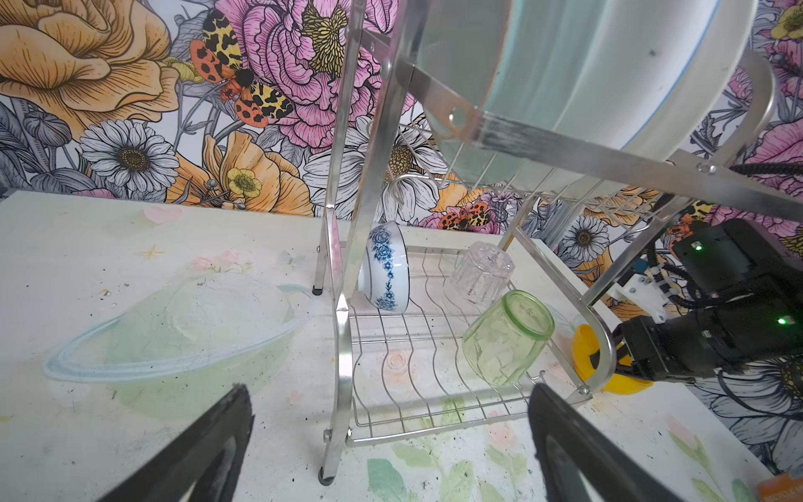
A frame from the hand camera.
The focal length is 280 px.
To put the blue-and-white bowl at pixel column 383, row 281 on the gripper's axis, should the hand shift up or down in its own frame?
Down.
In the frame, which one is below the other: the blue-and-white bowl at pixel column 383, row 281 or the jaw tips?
The jaw tips.
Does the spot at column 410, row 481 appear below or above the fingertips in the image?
Below.
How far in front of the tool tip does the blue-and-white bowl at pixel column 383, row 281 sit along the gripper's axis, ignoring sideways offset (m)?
Approx. 0.22 meters.
